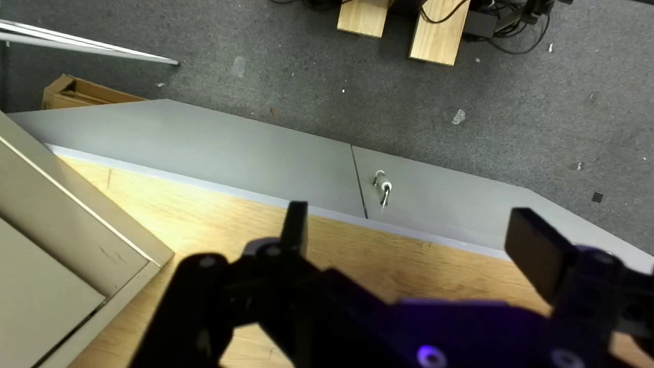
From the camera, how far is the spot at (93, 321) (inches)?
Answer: 10.8 in
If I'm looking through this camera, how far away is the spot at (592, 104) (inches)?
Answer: 49.5 in
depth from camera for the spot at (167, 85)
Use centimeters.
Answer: 123.4 cm
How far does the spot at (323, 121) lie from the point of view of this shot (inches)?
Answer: 49.5 in
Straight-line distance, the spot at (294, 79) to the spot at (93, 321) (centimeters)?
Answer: 105.4 cm
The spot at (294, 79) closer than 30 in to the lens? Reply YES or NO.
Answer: NO
